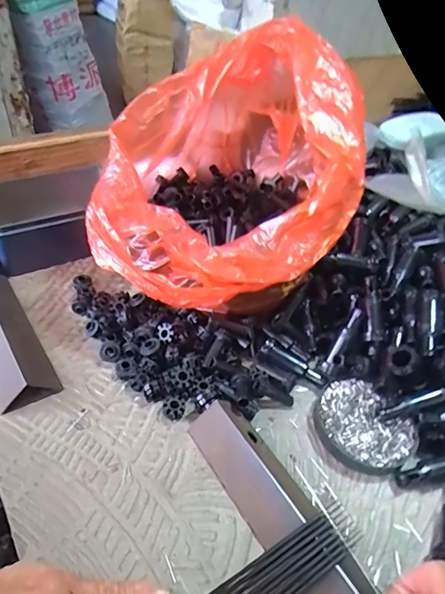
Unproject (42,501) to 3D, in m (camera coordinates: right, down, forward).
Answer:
(-0.126, 0.144, 0.298)

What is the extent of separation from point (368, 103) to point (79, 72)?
1.768 m

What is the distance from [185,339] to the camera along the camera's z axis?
38.7 cm

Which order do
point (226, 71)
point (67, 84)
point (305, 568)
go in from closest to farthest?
point (305, 568) → point (226, 71) → point (67, 84)

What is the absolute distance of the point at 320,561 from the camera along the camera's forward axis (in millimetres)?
263

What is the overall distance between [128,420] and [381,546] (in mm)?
210

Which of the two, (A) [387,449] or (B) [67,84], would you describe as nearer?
(A) [387,449]

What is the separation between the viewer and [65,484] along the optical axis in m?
0.307

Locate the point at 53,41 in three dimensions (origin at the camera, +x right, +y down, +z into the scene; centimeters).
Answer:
(-76.4, -115.6, 191.8)

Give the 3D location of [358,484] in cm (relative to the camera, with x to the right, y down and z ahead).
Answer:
(10.6, 14.7, 33.2)

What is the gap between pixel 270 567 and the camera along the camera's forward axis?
262 millimetres

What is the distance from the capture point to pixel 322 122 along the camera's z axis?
1.204 feet

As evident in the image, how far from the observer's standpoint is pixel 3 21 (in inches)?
62.55

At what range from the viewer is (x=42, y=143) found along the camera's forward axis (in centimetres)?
48.0

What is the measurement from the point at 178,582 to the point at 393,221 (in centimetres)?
41.7

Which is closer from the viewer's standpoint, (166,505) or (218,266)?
(166,505)

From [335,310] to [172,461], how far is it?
0.216 meters

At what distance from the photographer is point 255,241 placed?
0.383 metres

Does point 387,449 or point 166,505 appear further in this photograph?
point 387,449

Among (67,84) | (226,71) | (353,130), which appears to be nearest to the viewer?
(353,130)

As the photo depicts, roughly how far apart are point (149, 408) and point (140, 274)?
113mm

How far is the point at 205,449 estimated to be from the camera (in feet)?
1.100

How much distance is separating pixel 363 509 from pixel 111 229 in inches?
11.65
